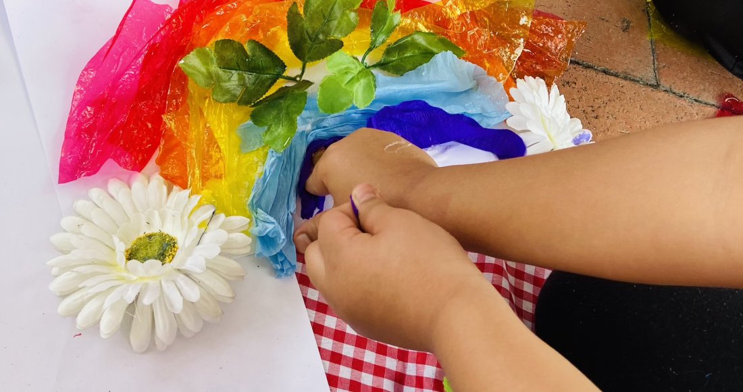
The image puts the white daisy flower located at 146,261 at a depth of 406 mm.
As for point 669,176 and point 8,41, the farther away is point 8,41.
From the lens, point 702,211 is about 354 mm away.
